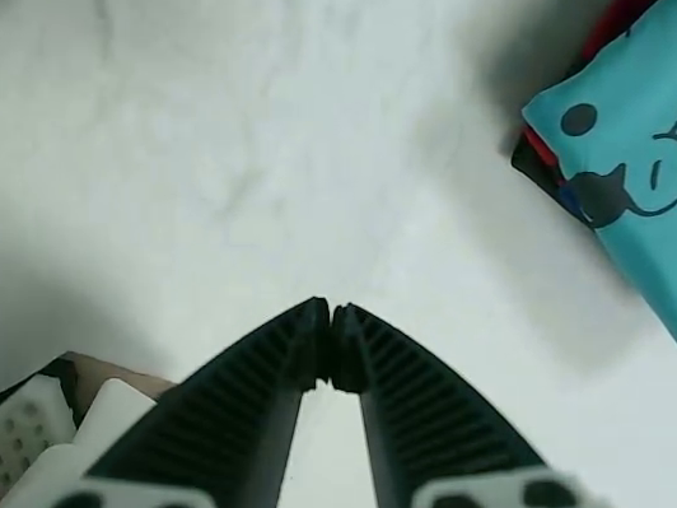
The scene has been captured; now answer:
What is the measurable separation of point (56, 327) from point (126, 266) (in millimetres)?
39

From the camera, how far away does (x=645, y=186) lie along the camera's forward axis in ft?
0.615

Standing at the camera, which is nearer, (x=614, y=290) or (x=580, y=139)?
(x=580, y=139)

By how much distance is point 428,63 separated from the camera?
0.222 m

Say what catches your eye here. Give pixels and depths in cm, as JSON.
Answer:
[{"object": "teal shirt", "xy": [659, 153], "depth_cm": 18.4}]

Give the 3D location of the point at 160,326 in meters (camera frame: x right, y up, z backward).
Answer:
(-0.074, -0.030, -0.245)

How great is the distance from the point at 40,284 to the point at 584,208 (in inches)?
8.29

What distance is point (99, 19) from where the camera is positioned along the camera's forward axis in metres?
0.210

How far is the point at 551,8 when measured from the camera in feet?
0.718

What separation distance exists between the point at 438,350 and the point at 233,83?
0.471ft

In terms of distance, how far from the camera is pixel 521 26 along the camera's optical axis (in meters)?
0.220

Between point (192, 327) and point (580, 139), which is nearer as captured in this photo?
point (580, 139)

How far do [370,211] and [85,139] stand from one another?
0.113 m

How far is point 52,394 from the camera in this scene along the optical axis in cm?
24.0

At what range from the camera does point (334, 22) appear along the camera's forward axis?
21.5 centimetres

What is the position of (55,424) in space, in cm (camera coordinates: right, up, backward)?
(-11.4, -6.9, -23.9)

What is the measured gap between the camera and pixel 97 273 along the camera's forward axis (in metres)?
0.237

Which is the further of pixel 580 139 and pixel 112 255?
pixel 112 255
